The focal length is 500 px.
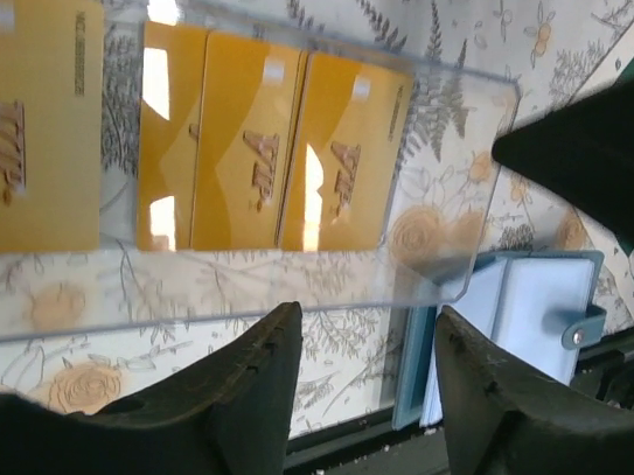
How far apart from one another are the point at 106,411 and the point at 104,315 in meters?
0.15

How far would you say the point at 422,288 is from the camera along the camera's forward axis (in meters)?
0.29

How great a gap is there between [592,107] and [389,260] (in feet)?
0.45

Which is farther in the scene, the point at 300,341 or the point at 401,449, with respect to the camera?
the point at 401,449

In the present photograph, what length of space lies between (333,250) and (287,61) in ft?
0.30

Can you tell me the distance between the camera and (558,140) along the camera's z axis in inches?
6.63

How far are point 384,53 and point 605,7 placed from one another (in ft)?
0.53

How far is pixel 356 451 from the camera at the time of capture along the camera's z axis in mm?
316

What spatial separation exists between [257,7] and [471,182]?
150 millimetres

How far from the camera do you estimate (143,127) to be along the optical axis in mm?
192

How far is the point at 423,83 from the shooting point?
242 mm

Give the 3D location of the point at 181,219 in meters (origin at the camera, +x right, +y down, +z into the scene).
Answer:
(-0.053, -0.007, 0.209)

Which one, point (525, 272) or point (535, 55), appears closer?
point (535, 55)

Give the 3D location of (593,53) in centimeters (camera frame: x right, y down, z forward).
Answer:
(17.0, -11.3, 29.2)

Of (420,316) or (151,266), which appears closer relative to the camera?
(151,266)

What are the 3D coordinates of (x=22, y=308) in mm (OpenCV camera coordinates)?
(-107, 26, 196)

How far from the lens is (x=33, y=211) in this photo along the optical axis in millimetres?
184

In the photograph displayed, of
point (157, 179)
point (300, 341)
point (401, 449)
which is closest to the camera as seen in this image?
point (300, 341)

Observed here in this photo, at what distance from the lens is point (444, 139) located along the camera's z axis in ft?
0.85

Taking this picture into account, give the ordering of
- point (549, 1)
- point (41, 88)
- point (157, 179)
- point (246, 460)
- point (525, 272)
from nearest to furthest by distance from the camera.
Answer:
point (246, 460) → point (41, 88) → point (157, 179) → point (549, 1) → point (525, 272)

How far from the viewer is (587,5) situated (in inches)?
10.85

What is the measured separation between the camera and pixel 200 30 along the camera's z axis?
18.9cm

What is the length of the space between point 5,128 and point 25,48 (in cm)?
2.6
